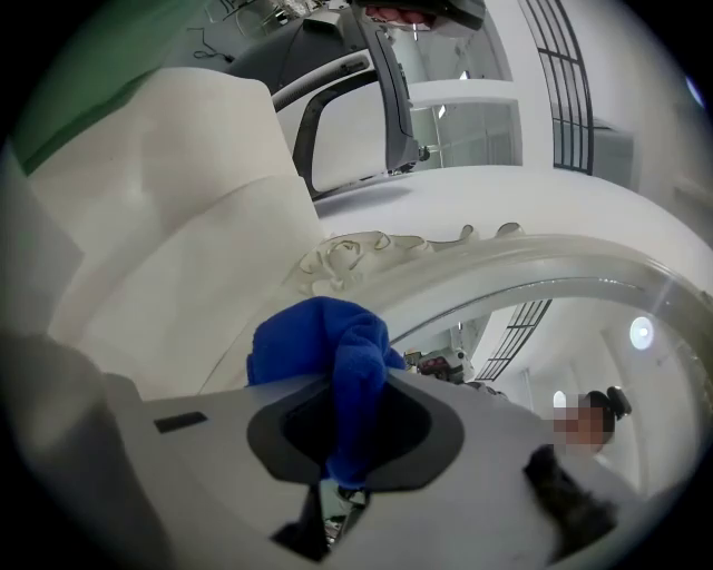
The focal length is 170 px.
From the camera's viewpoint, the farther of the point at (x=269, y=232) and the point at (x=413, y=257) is the point at (x=269, y=232).
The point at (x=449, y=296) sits 5.2 inches from the camera.
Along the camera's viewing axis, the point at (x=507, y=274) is 5.1 inches out.
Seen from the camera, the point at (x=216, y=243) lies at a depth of 6.1 inches.
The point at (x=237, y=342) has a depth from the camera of 6.3 inches.
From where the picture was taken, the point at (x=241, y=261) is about 7.1 inches away.
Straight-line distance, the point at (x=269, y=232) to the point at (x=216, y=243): 3.0 inches.
